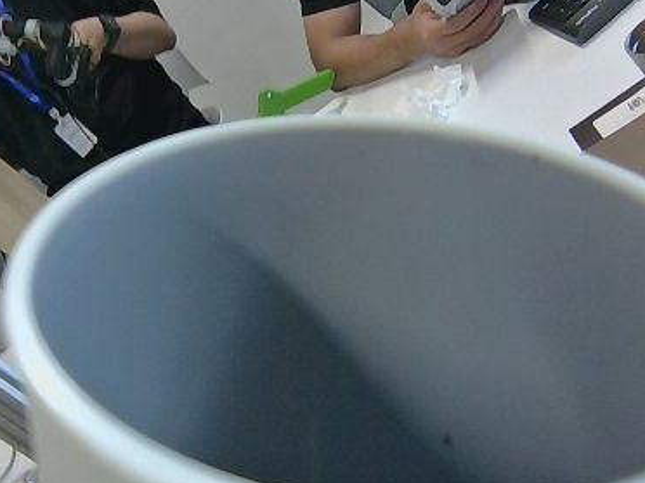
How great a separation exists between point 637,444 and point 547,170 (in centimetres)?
4.1

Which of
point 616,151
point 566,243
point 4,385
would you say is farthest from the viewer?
point 4,385

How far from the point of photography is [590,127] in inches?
30.29

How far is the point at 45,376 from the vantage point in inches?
3.25

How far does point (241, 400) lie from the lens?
146mm

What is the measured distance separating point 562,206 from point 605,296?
15 mm

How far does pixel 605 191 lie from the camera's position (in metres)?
0.120

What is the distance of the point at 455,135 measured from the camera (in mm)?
130

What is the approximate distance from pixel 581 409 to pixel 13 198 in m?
1.404

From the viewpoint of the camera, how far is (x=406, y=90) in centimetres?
109.3

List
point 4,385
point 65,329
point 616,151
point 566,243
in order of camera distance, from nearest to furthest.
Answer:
point 65,329, point 566,243, point 616,151, point 4,385

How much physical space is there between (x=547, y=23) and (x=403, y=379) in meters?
0.870

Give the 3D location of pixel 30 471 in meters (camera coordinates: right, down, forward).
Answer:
(-0.425, 0.335, 1.163)

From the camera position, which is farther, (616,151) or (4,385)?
(4,385)

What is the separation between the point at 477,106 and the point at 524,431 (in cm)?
84.8

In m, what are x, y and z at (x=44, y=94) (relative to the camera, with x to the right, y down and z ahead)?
(-0.585, -0.309, 1.632)

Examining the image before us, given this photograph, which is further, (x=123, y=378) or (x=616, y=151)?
(x=616, y=151)

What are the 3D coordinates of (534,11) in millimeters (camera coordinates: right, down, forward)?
(255, -278, 971)

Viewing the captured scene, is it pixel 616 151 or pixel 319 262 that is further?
pixel 616 151

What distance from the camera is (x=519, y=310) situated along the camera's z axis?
0.440 feet

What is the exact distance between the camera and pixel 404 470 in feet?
0.508

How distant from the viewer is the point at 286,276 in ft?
0.465

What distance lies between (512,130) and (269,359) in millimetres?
755
